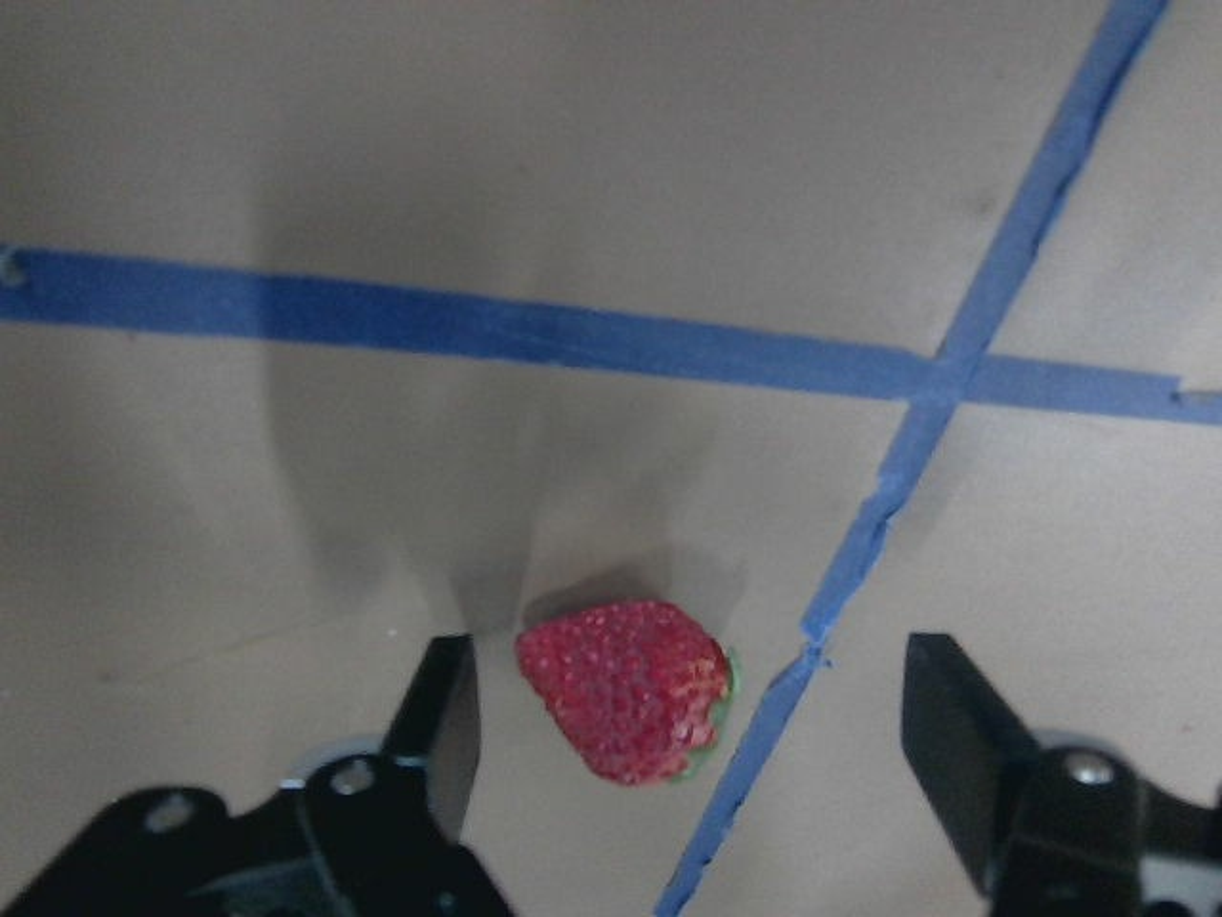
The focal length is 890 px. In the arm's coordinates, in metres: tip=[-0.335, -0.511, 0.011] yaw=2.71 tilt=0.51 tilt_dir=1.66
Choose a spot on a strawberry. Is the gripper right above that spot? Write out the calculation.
Strawberry: pixel (631, 677)
Where the gripper would land: (690, 672)
Offset right in the picture: about -0.012 m
Offset up in the picture: about 0.009 m
Picture right, in the arm's axes = (cos(yaw), sin(yaw)) = (cos(2.71), sin(2.71)) = (-0.908, 0.418)
Picture up, in the arm's axes = (-sin(yaw), cos(yaw)) = (-0.418, -0.908)
Move = offset right * picture right + offset up * picture up = -0.012 * (-0.908, 0.418) + 0.009 * (-0.418, -0.908) = (0.007, -0.013) m
Goal = tip + move = (-0.335, -0.511) + (0.007, -0.013) = (-0.328, -0.524) m
Distance to move = sqrt(0.007^2 + (-0.013)^2) = 0.015 m
Lined up (within 0.02 m)? 0.015 < 0.02, so yes
